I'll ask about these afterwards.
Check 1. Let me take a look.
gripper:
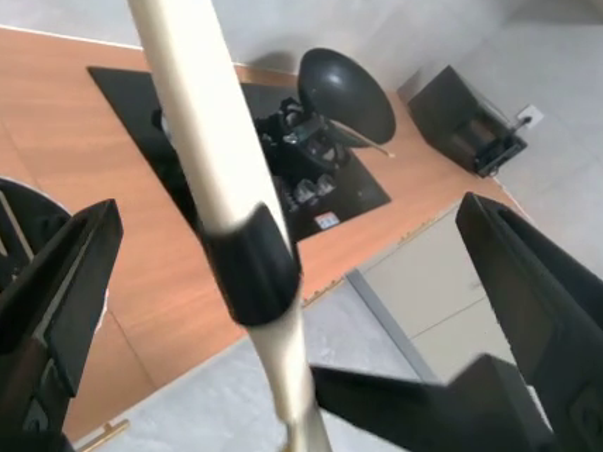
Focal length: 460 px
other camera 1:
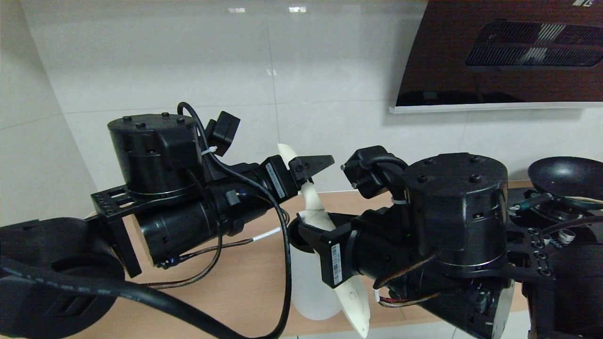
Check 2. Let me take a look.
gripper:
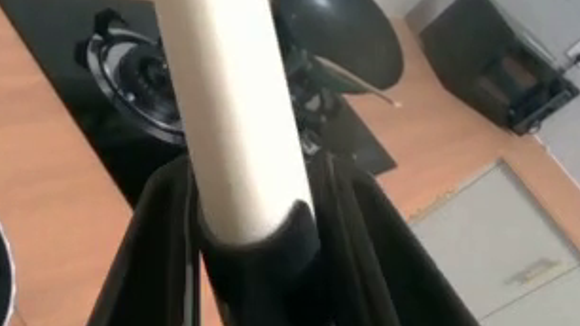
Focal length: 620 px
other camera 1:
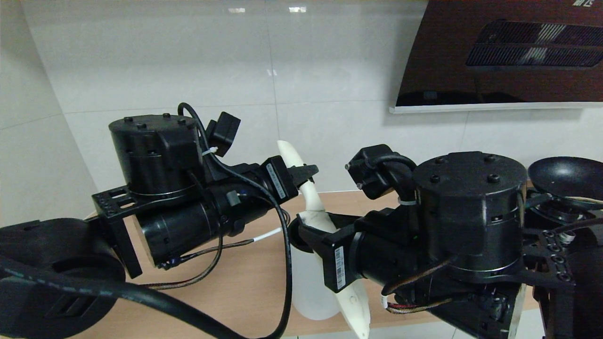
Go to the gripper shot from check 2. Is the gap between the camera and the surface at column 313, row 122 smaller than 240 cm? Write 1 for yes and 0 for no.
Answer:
1
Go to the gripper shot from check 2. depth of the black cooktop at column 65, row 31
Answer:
74.0 cm from the camera.
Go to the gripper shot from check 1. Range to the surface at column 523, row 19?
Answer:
About 197.8 cm.
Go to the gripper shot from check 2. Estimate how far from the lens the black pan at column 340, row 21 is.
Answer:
It's about 125.0 cm away.
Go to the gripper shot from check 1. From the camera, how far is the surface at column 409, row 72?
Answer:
Looks like 189.7 cm.
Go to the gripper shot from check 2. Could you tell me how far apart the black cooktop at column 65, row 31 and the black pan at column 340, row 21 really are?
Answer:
That's roughly 64.0 cm.
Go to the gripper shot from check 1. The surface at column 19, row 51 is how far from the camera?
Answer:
Approximately 60.3 cm.
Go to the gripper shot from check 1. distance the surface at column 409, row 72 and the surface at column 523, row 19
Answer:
Around 54.1 cm, point to point.
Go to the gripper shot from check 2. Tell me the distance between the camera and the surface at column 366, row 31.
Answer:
Maybe 126.8 cm.
